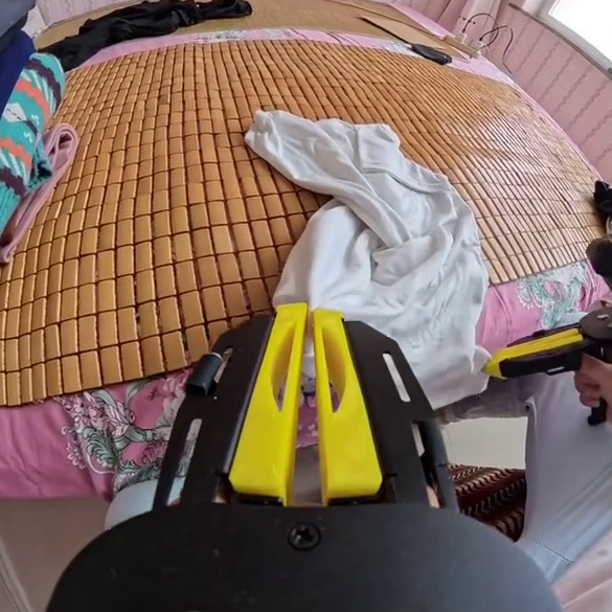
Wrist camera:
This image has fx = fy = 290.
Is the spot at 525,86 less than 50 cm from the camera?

Nope

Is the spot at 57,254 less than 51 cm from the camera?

Yep

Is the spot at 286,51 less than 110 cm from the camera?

Yep

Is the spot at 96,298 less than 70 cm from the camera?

Yep

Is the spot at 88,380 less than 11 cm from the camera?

Nope

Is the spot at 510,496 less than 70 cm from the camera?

Yep

